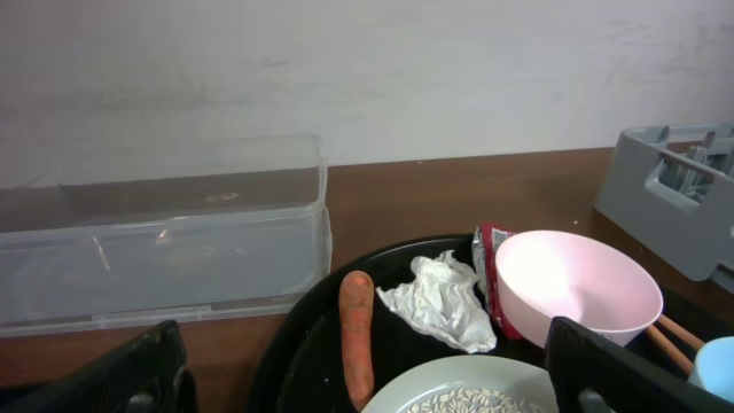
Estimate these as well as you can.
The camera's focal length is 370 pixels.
Q: How far ahead along the tool axis is the bowl located at [567, 277] from the TCP? Use a full sentence.
A: Moving straight along its axis, the tool tip reaches the level of the bowl located at [567, 277] after 20.7 cm.
Q: The bowl located at [567, 277] left of the gripper? Answer yes or no.
A: No.
Q: Is the light-blue cup on the left or right of the gripper as seen in the photo? Use a full sentence.
A: The light-blue cup lies to the gripper's right.
Q: In image space from the wrist cam, does the gripper go up or down toward the light-blue cup? Use a full sentence.
A: In image space, the end effector points at the light-blue cup after moving down.
Q: Tool tip moves 3 cm along its heading. Still short of the light-blue cup afterwards? Answer yes or no.
A: Yes.
